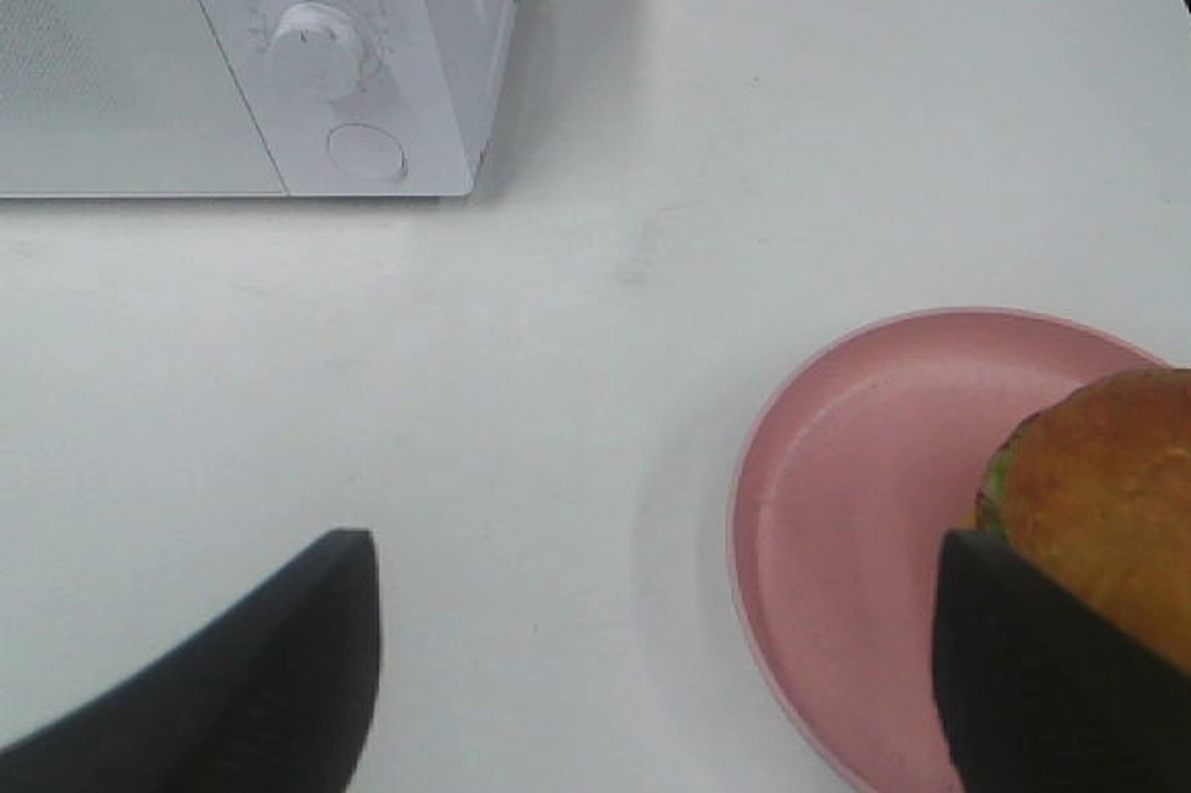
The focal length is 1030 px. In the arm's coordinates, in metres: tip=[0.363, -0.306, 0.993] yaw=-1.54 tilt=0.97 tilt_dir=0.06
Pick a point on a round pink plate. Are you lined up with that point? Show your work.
Round pink plate: at (862, 464)
Where the gripper would land if it went straight down: below the picture
Gap right in the picture: about 0.080 m
Gap up in the picture: about 0.150 m
Picture right, in the arm's axes = (cos(yaw), sin(yaw)) = (cos(-1.54), sin(-1.54)) = (0.031, -1.000)
Picture up, in the arm's axes = (-sin(yaw), cos(yaw)) = (1.000, 0.031)
Move = gap right * picture right + gap up * picture up = 0.080 * (0.031, -1.000) + 0.150 * (1.000, 0.031) = (0.152, -0.075) m
Target = tip + move = (0.363, -0.306) + (0.152, -0.075) = (0.515, -0.381) m
Distance to move = sqrt(0.152^2 + (-0.075)^2) = 0.169 m
Lined up (within 0.02 m)? 0.169 >= 0.02, so no
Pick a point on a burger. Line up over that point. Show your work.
Burger: at (1161, 491)
Where the gripper would land if it went straight down: below the picture
Gap right in the picture: about 0.145 m
Gap up in the picture: about 0.089 m
Picture right, in the arm's axes = (cos(yaw), sin(yaw)) = (cos(-1.54), sin(-1.54)) = (0.031, -1.000)
Picture up, in the arm's axes = (-sin(yaw), cos(yaw)) = (1.000, 0.031)
Move = gap right * picture right + gap up * picture up = 0.145 * (0.031, -1.000) + 0.089 * (1.000, 0.031) = (0.093, -0.142) m
Target = tip + move = (0.363, -0.306) + (0.093, -0.142) = (0.456, -0.448) m
Distance to move = sqrt(0.093^2 + (-0.142)^2) = 0.170 m
Lined up before moving (within 0.02 m)? 0.170 >= 0.02, so no
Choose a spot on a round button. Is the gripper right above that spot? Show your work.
Round button: at (363, 151)
Where the gripper would land if it went straight down: below the picture
Gap right in the picture: about -0.140 m
Gap up in the picture: about 0.304 m
Picture right, in the arm's axes = (cos(yaw), sin(yaw)) = (cos(-1.54), sin(-1.54)) = (0.031, -1.000)
Picture up, in the arm's axes = (-sin(yaw), cos(yaw)) = (1.000, 0.031)
Move = gap right * picture right + gap up * picture up = -0.140 * (0.031, -1.000) + 0.304 * (1.000, 0.031) = (0.300, 0.149) m
Target = tip + move = (0.363, -0.306) + (0.300, 0.149) = (0.663, -0.157) m
Distance to move = sqrt(0.300^2 + 0.149^2) = 0.335 m
Lined up (within 0.02 m)? 0.335 >= 0.02, so no
